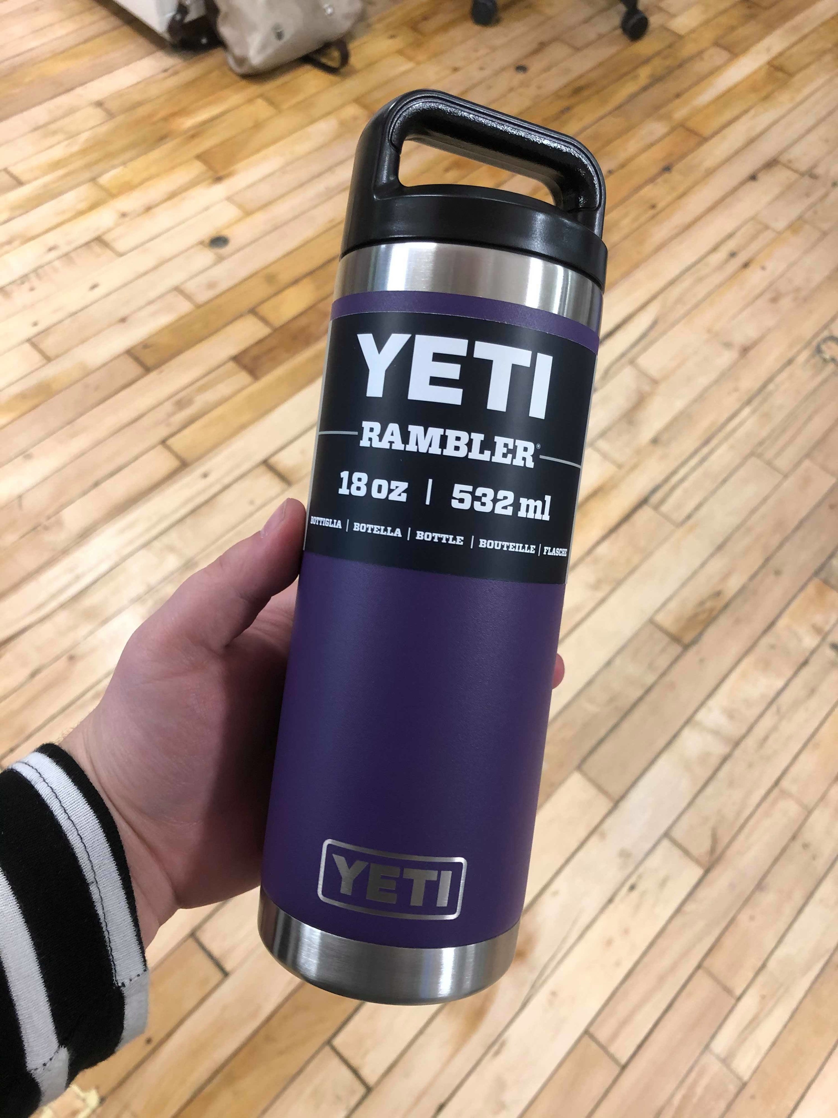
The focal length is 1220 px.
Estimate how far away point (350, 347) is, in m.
0.343
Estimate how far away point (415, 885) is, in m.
0.337
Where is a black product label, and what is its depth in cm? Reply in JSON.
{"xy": [452, 437], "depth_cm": 33.0}
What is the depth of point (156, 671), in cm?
42.1
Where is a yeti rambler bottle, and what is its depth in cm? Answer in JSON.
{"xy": [434, 560], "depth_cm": 33.2}
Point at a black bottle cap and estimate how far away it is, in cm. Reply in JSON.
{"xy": [477, 204], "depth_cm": 33.2}
